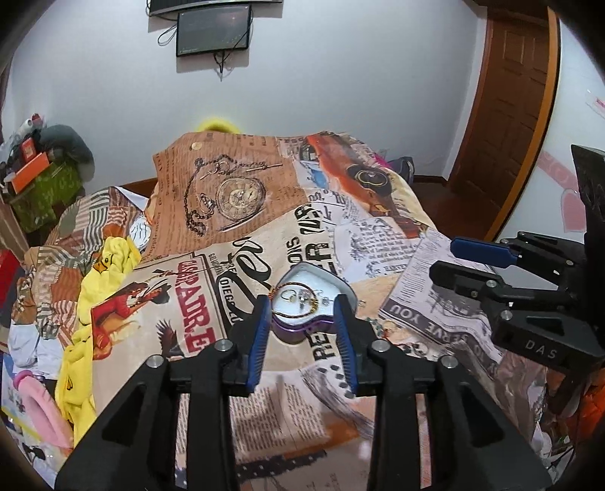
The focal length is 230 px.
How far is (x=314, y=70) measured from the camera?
1123 millimetres

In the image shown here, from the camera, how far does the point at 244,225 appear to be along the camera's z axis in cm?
52.4

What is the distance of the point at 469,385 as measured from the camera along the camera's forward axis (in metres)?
0.046

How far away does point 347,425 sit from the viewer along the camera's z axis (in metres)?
0.161

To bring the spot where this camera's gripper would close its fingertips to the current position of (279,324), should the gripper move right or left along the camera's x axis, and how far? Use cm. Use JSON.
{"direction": "left", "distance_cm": 2.5}

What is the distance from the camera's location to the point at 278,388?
8.01 inches

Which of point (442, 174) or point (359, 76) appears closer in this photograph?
point (359, 76)

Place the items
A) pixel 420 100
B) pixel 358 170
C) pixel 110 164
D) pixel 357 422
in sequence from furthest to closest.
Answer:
1. pixel 420 100
2. pixel 110 164
3. pixel 358 170
4. pixel 357 422

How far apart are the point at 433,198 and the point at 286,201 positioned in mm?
1758

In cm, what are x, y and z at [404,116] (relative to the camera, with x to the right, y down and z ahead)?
(78.6, -98.1, 147.9)

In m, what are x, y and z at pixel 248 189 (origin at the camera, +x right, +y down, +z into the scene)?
(-0.140, -0.141, 0.582)

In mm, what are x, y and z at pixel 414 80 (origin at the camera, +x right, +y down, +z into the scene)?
(826, -1211, 1266)

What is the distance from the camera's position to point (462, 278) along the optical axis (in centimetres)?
12.3

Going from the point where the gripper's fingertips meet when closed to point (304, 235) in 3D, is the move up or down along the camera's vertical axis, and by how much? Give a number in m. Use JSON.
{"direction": "up", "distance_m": 0.047}

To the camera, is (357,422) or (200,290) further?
(200,290)

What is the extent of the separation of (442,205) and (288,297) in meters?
1.949

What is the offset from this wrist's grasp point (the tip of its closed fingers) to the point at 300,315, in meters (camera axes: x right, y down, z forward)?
(-0.003, 0.045, 0.118)

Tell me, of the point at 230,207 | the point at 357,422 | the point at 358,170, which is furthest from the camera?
the point at 358,170

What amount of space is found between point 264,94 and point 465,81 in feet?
5.767

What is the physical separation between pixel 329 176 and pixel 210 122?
0.962 metres

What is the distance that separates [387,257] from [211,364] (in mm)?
353

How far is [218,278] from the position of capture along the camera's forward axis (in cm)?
30.5

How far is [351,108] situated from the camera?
1.359 m

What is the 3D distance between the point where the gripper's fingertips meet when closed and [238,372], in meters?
0.068

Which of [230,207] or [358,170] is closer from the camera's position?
[230,207]

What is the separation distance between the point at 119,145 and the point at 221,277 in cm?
142.9

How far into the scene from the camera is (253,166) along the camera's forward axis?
23.94 inches
